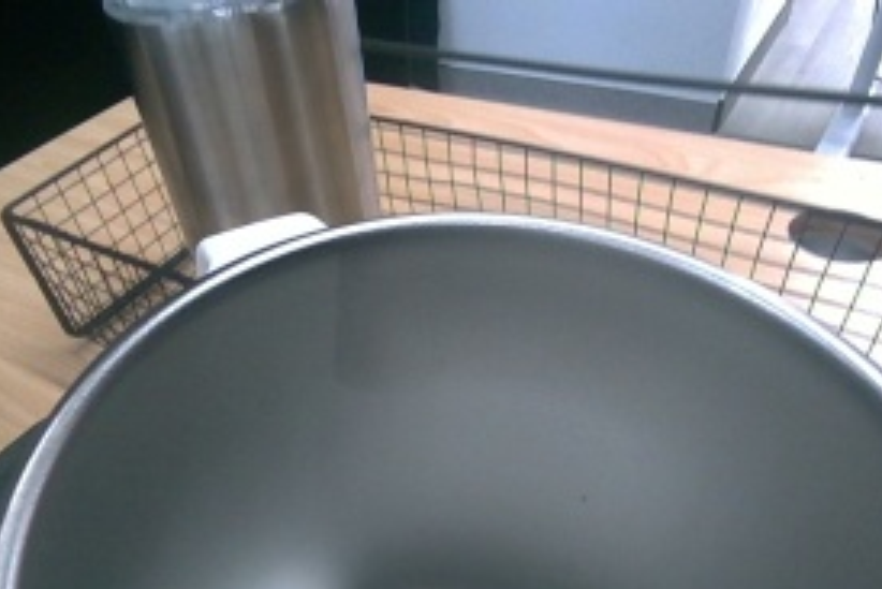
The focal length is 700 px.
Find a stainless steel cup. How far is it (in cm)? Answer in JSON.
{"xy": [246, 65], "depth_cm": 23.4}
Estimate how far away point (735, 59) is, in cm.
167.7
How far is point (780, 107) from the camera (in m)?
1.771
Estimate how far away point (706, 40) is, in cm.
161.2
